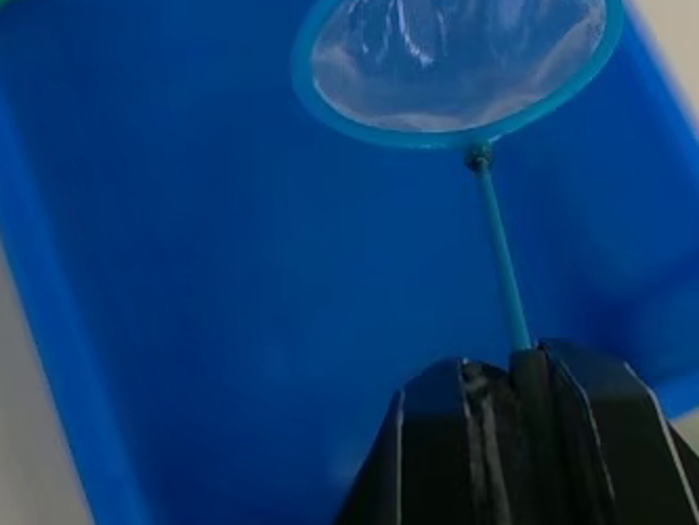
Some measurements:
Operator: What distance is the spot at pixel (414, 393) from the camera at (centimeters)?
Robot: Around 7.6 centimeters.
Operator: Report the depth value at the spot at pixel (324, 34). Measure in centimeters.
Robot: Around 20.0 centimeters.
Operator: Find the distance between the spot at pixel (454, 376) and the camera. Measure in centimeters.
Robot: Around 7.8 centimeters.
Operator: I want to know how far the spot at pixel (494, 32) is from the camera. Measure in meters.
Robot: Around 0.192 meters.
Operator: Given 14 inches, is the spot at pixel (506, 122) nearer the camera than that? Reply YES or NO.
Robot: YES.
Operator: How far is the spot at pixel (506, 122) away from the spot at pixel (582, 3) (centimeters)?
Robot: Around 3.1 centimeters.
